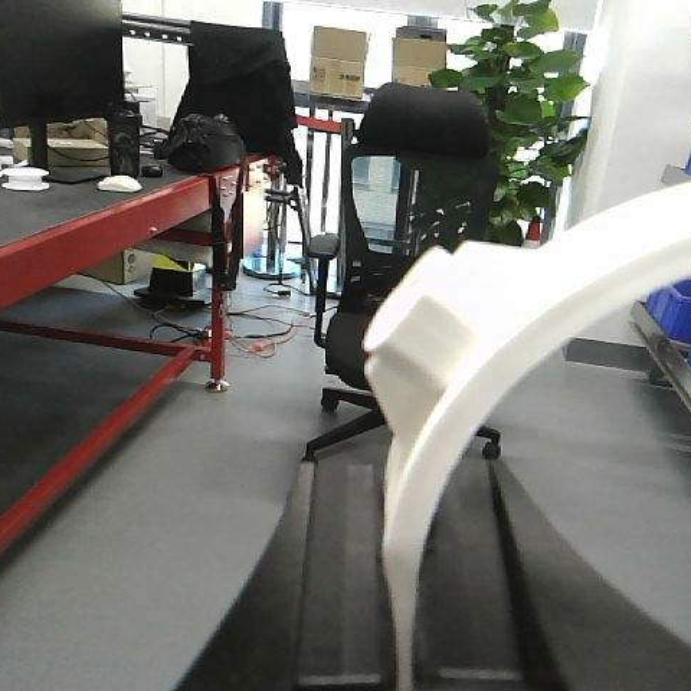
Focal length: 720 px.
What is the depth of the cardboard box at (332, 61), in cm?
324.0
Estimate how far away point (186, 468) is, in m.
2.047
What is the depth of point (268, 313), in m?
3.219
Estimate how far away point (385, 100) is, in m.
2.120
